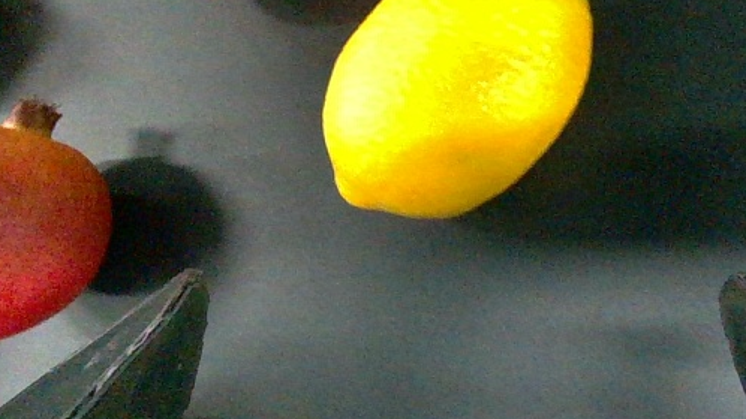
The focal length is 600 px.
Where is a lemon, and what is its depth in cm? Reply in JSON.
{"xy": [459, 77], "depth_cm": 14.0}
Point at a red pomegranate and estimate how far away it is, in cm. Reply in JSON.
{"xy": [12, 235], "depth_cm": 19.0}
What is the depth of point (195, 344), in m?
0.10
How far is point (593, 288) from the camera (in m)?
0.17
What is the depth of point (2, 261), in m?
0.19
